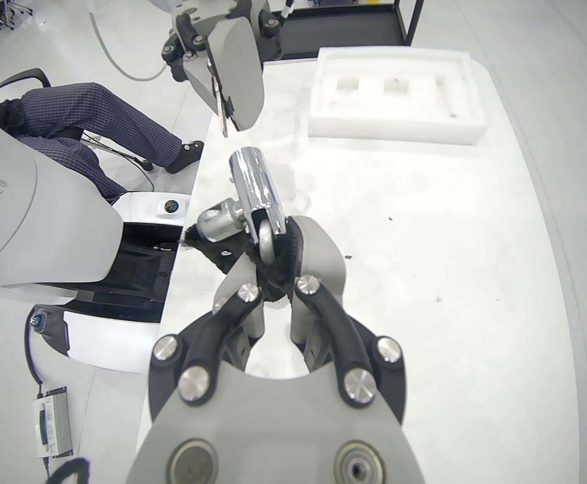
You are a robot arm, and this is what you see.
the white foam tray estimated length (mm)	302
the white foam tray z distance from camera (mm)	393
